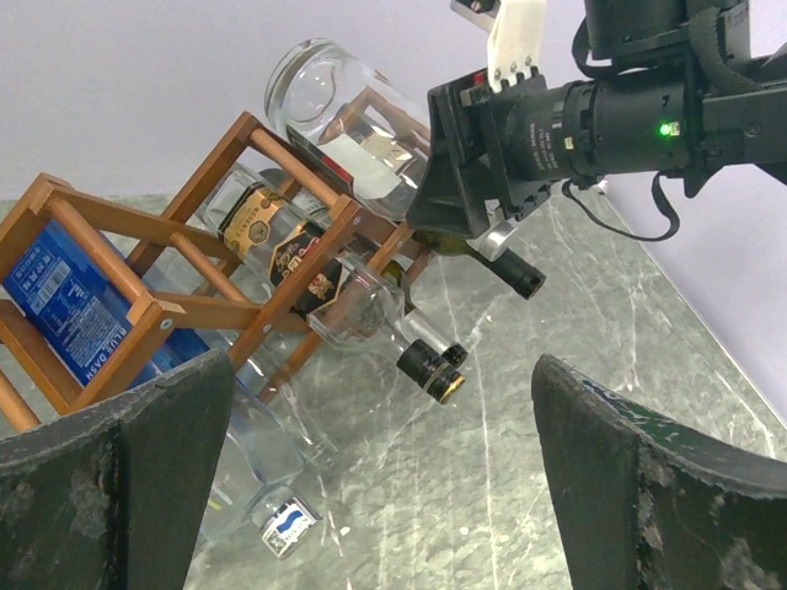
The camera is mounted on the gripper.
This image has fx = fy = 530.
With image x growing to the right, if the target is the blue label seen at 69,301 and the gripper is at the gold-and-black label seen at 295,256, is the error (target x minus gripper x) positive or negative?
negative
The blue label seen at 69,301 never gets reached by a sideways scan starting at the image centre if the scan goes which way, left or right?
right
